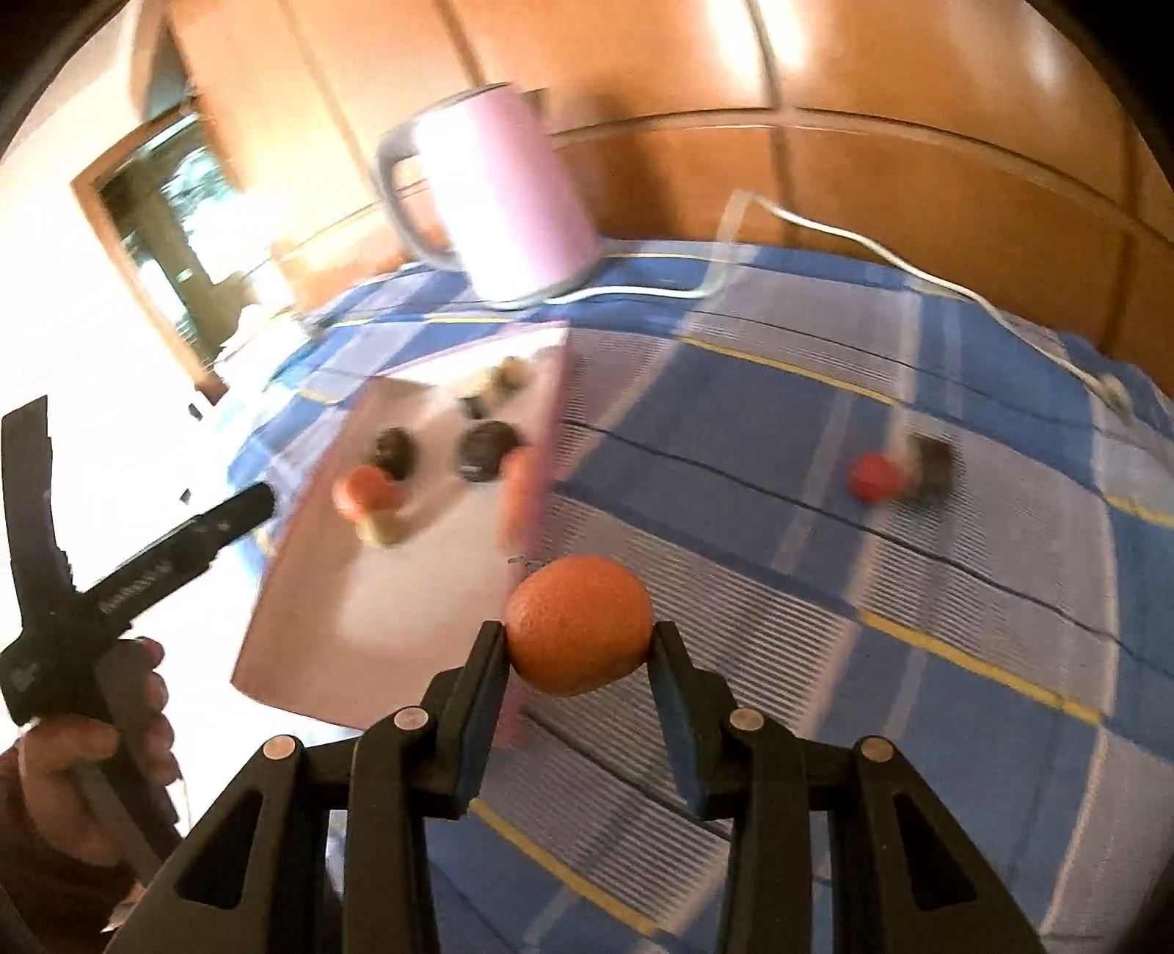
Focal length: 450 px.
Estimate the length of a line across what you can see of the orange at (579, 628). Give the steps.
Actual span ≈ 3.4 cm
Opposite edges: (550, 564), (605, 684)
Apparent span = √((605 − 550)² + (684 − 564)²) = 132 px
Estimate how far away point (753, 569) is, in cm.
19.4
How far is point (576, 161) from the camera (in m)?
0.444
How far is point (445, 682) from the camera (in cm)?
8.9
